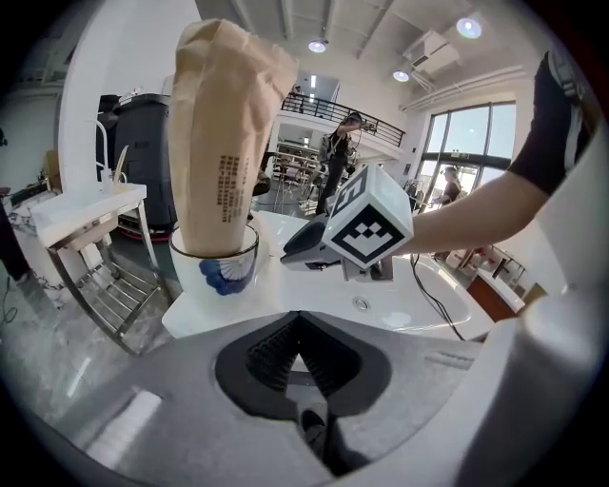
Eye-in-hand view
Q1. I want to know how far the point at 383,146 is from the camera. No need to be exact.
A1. roughly 478 cm

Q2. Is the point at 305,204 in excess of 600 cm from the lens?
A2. nope

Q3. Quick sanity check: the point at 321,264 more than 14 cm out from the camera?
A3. yep

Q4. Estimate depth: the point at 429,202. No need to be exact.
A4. roughly 377 cm

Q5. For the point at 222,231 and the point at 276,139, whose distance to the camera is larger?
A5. the point at 276,139

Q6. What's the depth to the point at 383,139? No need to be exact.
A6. roughly 475 cm

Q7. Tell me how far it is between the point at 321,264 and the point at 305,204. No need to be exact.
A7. roughly 263 cm

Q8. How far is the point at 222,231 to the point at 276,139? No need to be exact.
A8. roughly 641 cm

